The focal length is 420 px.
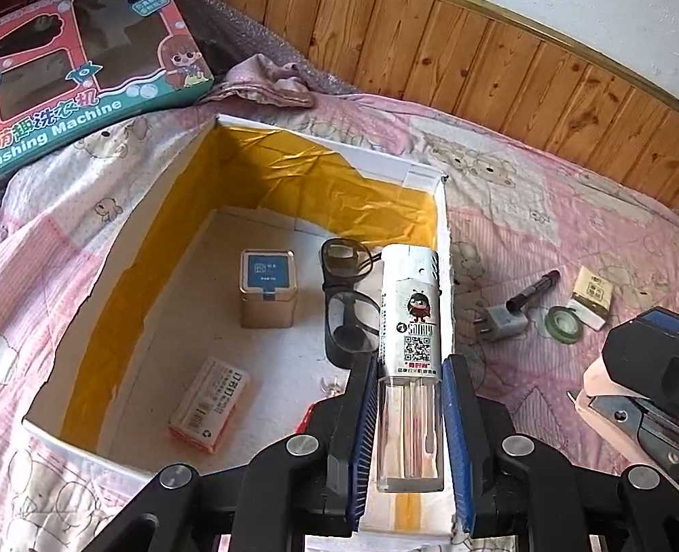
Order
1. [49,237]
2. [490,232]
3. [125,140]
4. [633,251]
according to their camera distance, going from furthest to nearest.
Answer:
[633,251]
[490,232]
[125,140]
[49,237]

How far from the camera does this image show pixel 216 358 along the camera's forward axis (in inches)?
13.32

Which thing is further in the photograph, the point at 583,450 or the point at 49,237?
the point at 49,237

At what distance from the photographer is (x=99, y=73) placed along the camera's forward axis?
0.45m

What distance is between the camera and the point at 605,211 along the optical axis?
62.0 cm

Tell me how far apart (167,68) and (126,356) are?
394 millimetres

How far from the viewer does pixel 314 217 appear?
435 mm

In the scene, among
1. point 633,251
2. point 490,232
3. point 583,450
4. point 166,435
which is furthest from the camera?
point 633,251

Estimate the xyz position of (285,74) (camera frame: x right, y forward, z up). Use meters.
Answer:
(-0.100, 0.637, 0.331)

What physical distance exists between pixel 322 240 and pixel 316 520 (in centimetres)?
37.8

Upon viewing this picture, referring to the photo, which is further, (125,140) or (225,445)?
(125,140)

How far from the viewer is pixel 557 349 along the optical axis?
0.40 metres

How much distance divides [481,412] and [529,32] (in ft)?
2.17

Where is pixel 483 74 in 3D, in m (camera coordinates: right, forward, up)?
(0.230, 0.605, 0.336)

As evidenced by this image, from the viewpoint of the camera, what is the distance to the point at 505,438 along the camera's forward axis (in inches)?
3.08

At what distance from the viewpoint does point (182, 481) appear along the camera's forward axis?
0.07 metres

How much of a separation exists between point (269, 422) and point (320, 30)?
60.7 cm

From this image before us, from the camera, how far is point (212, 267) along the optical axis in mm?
392

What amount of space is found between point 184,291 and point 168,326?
0.127 ft

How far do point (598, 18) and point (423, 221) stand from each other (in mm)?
487

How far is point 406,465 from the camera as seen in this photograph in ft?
0.39

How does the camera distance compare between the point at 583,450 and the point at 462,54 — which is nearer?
the point at 583,450

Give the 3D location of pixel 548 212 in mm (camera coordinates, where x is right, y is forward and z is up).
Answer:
(316, 574, 96)
